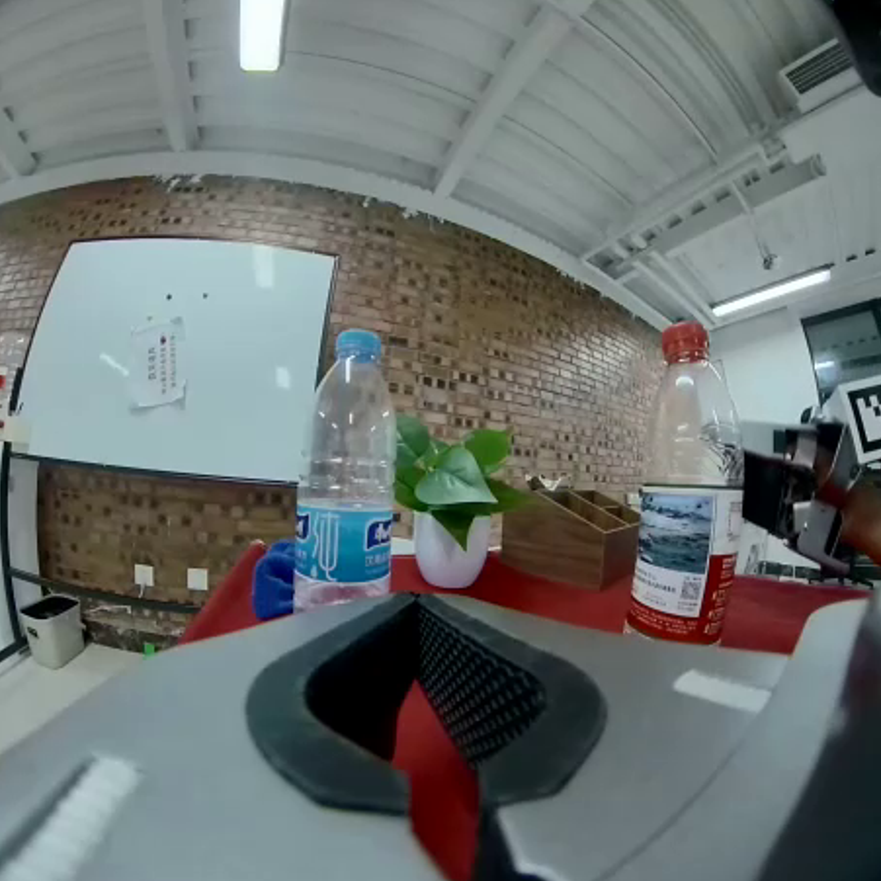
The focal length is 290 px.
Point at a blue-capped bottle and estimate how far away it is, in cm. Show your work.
Position in the image: (346, 475)
Endpoints: (307, 468), (392, 473)
Size in pixels = √((392 − 307)² + (473 − 468)²) = 85 px
Physical size ≈ 5.4 cm
Depth = focal length × physical size ÷ size in pixels = 290 × 5.4 ÷ 85 = 18.4 cm
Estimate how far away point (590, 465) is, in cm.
186.2
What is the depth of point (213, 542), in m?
1.09
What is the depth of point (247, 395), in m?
0.90
